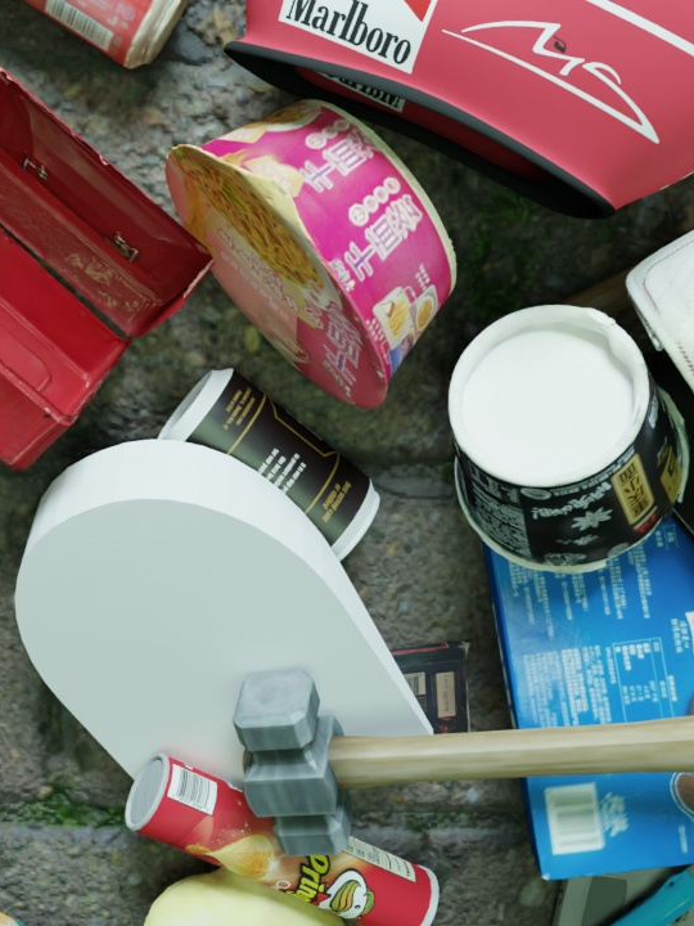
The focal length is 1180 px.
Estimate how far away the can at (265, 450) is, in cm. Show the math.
Opposite edges: (184, 397), (371, 521)
Real span ≈ 13.7 cm
Span in pixels = √((371 − 184)² + (521 − 397)²) = 224 px
Depth = focal length × real span ÷ span in pixels = 1180 × 13.7 ÷ 224 = 72.2 cm
